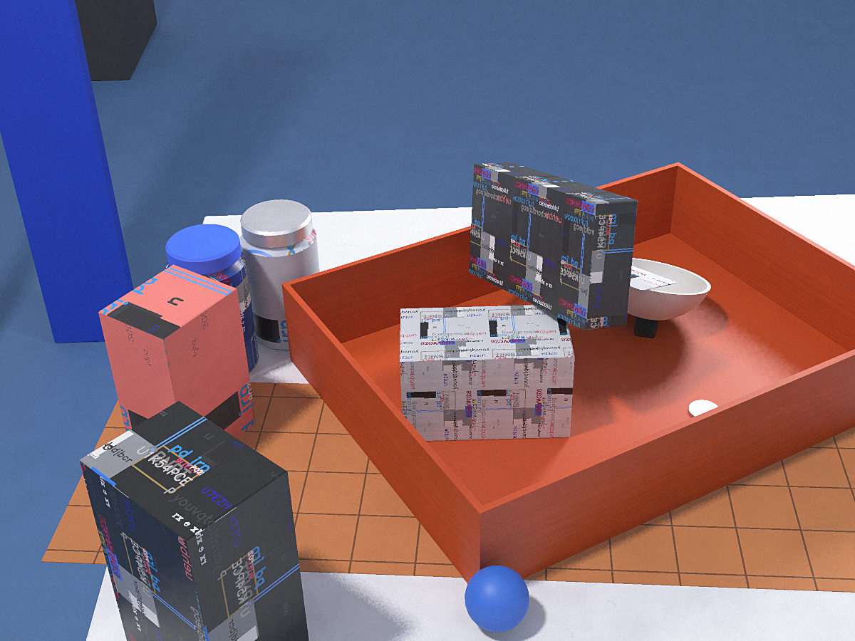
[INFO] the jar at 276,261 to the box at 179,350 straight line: 14.9 centimeters
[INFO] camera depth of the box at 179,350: 77.2 centimeters
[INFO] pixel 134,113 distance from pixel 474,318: 255.7 centimeters
